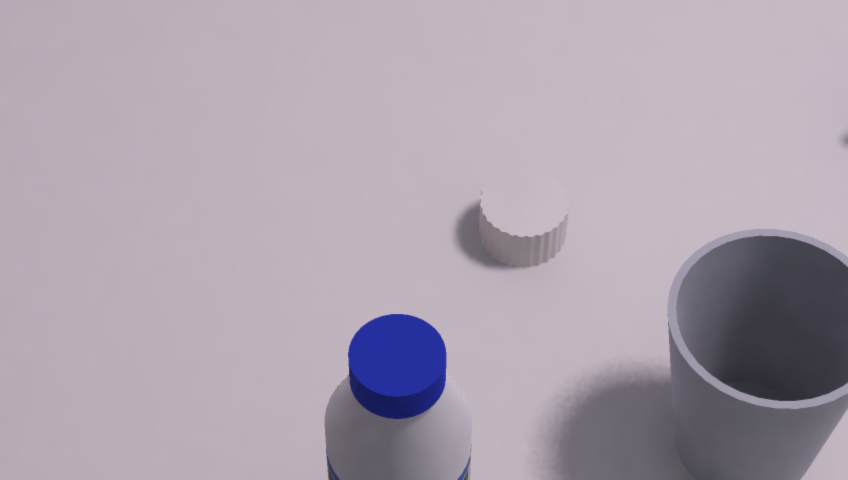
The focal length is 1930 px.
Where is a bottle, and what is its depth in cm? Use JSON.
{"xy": [398, 408], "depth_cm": 58.3}
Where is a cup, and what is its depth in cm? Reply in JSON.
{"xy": [760, 347], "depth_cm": 71.1}
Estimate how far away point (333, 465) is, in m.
0.618
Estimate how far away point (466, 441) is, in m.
0.612
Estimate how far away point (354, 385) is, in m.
0.587
